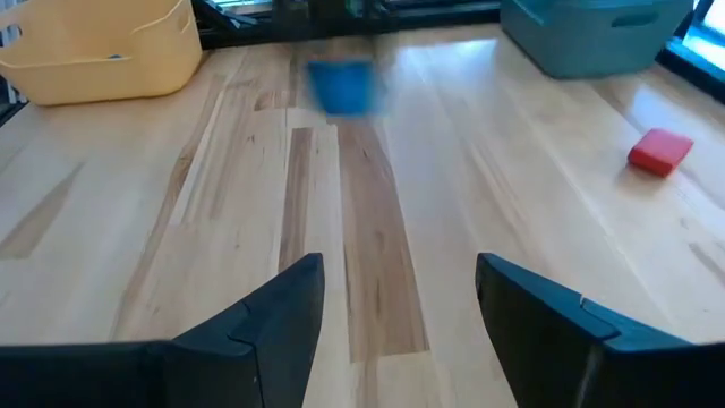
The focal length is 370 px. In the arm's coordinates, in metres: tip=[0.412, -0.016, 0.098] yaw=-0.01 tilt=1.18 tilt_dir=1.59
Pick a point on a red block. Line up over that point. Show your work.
Red block: pixel (658, 153)
Spot straight below the gripper: (404, 398)
Error right in the picture ≈ 0.199 m
Error up in the picture ≈ 0.158 m
Picture right, in the arm's axes = (cos(yaw), sin(yaw)) = (cos(-0.01), sin(-0.01)) = (1.000, -0.010)
Picture up, in the arm's axes = (-sin(yaw), cos(yaw)) = (0.010, 1.000)
Move = error right * picture right + error up * picture up = 0.199 * (1.000, -0.010) + 0.158 * (0.010, 1.000) = (0.201, 0.156) m
Goal = tip + move = (0.412, -0.016) + (0.201, 0.156) = (0.613, 0.140) m
Length of the move = sqrt(0.201^2 + 0.156^2) = 0.254 m
Lined up before moving (within 0.02 m)? 0.254 >= 0.02, so no
